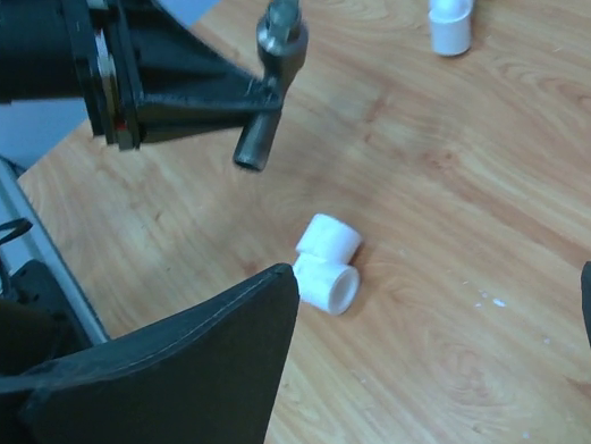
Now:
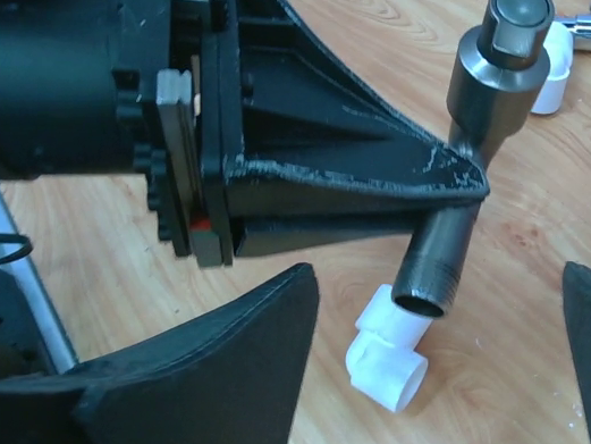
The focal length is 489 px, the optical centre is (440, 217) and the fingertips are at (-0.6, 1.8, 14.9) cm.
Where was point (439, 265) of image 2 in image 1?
[255, 143]
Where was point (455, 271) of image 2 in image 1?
[265, 148]
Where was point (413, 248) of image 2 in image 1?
[243, 136]
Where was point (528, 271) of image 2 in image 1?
[443, 189]
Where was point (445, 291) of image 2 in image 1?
[259, 155]
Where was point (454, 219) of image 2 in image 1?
[264, 119]
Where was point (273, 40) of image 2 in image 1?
[147, 20]
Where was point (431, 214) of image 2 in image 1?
[252, 118]
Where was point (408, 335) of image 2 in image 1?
[337, 251]
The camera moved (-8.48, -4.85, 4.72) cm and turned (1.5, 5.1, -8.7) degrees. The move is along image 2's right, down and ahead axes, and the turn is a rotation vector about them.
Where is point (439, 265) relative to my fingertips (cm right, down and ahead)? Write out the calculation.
Match in image 1: (255, 143)
Lens distortion: small
Corrected for the turn = (255, 143) rotated by (-1.5, -5.1, 8.7) degrees = (218, 122)
Parallax in x = 218 - 439 = -221 px
Pixels from centre = 218 - 440 = -222 px
Depth = (focal length * move right - pixels from centre * move ahead) / parallax = (489 * (-8.48) - (-222) * 4.72) / (-221) = (-4146.72 - (-1047.84)) / (-221) = -3098.88 / (-221) = 14.0 cm
Right of the camera = (x - centre x) * depth / focal length = (439 - 440) * 14.0 / 489 = 0.0 cm
Down from the camera = (y - centre y) * depth / focal length = (265 - 217) * 14.0 / 489 = 1.4 cm
From the fingertips = (right, down, depth) - fingertips = (0.0, 1.4, 14.0) - (-0.6, 1.8, 14.9) = (0.6, -0.4, -0.9) cm
Between the fingers? yes
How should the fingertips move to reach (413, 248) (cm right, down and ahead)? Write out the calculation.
Match in image 1: (243, 136)
Lens distortion: small
Corrected for the turn = (243, 136) rotated by (-1.5, -5.1, 8.7) degrees = (206, 113)
Parallax in x = 206 - 413 = -207 px
Pixels from centre = 206 - 440 = -234 px
Depth = (focal length * move right - pixels from centre * move ahead) / parallax = (489 * (-8.48) - (-234) * 4.72) / (-207) = (-4146.72 - (-1104.48)) / (-207) = -3042.24 / (-207) = 14.7 cm
Right of the camera = (x - centre x) * depth / focal length = (413 - 440) * 14.7 / 489 = -0.8 cm
Down from the camera = (y - centre y) * depth / focal length = (248 - 217) * 14.7 / 489 = 0.9 cm
From the fingertips = (right, down, depth) - fingertips = (-0.8, 0.9, 14.7) - (-0.6, 1.8, 14.9) = (-0.2, -0.9, -0.2) cm
Between the fingers? maybe
